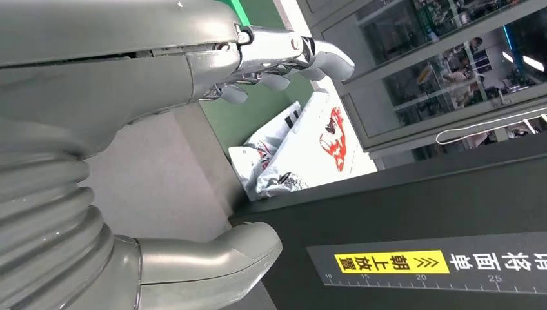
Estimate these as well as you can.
How far into the scene is the spot at pixel <249, 187>, counting from the camera?
around 35.4 cm

